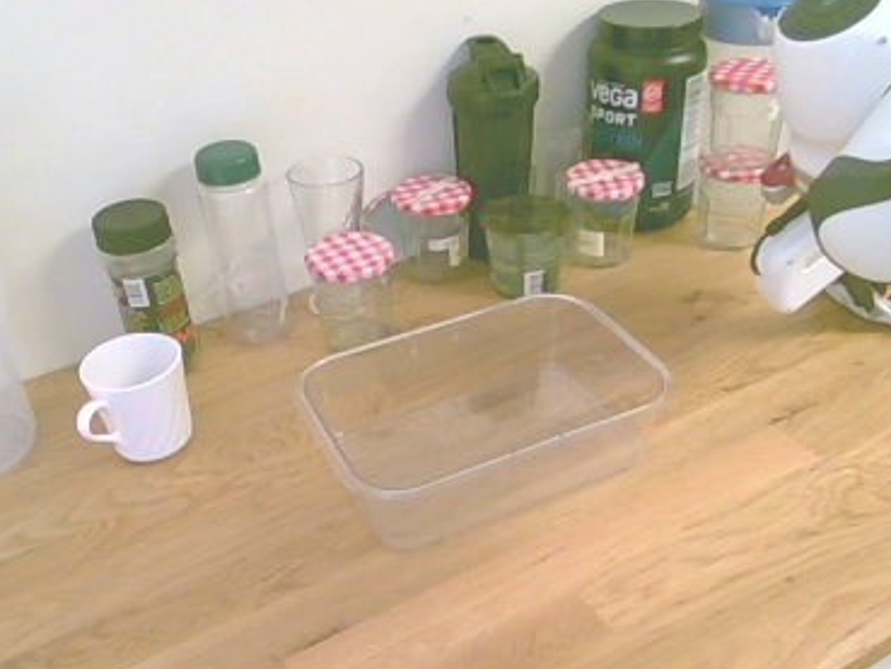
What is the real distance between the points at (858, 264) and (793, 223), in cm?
14.7
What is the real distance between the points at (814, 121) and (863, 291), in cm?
23.3
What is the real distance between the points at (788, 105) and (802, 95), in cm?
2.0
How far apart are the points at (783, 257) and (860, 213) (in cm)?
17.1
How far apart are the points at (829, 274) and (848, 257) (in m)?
0.19
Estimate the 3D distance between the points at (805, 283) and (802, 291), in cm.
0.7
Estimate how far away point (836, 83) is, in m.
0.63
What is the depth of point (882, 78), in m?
0.62
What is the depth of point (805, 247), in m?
0.75
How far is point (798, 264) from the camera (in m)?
0.76
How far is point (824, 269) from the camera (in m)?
0.78
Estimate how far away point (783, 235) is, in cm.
75.1
